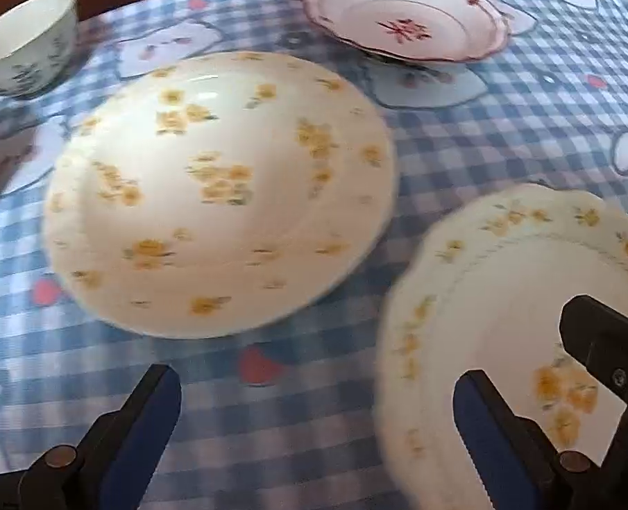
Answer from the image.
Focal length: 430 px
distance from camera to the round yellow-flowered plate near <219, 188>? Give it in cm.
25.1
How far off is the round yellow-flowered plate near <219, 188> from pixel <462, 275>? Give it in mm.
148
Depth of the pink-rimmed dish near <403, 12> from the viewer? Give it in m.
0.356
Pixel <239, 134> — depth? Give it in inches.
10.6
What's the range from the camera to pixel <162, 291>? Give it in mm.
189
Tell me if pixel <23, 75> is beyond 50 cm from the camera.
nope
